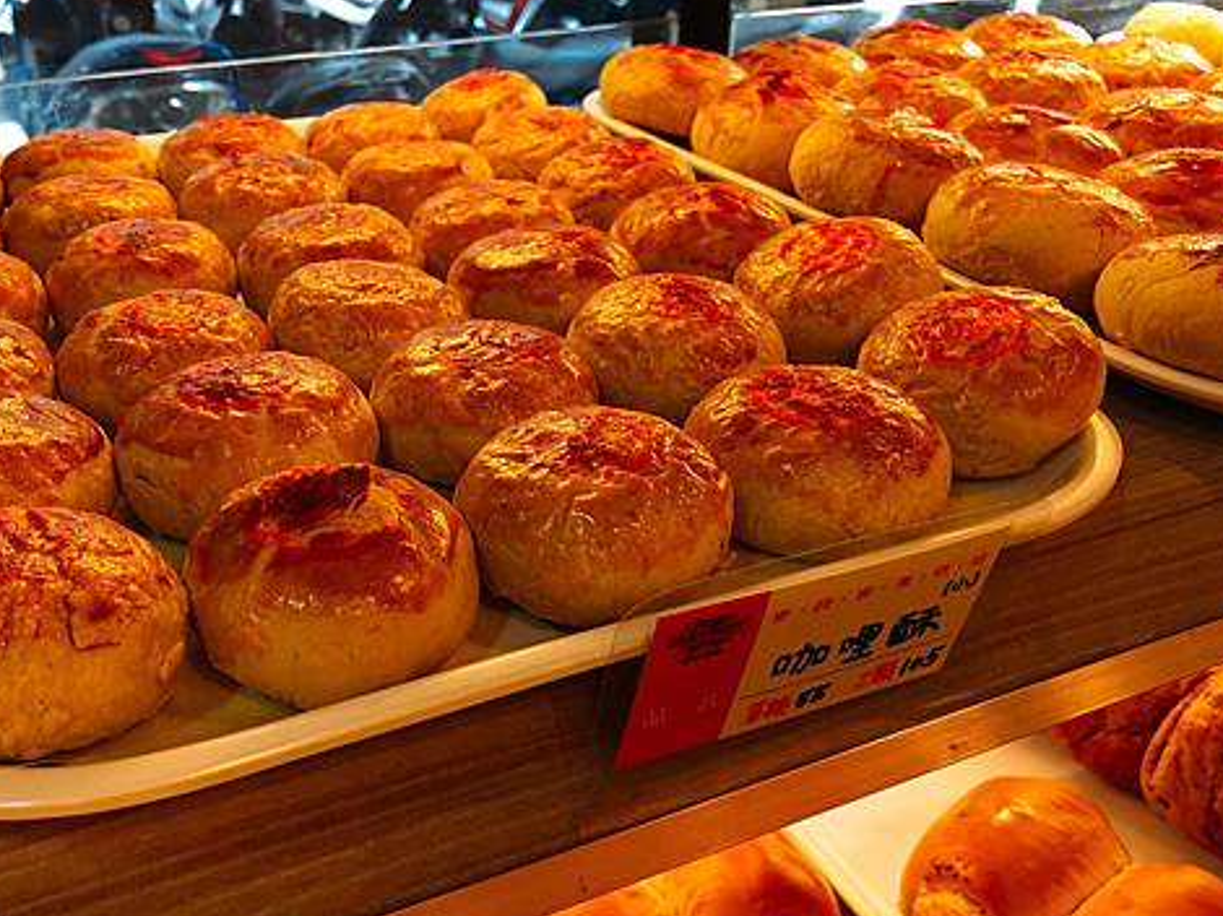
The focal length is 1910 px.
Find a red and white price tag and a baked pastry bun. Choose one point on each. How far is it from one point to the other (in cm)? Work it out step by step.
Red and white price tag: at (802, 646), depth ~ 39.4 cm
Baked pastry bun: at (16, 636), depth ~ 37.5 cm
Gap across the image ~ 15.7 cm
Depth gap = 39.4 - 37.5 = 1.9 cm
Total distance = sqrt(gap across the image**2 + depth gap**2) = sqrt(15.7**2 + 1.9**2) = 15.8 cm
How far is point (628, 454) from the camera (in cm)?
43.2
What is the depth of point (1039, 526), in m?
0.443
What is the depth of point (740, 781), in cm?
39.6
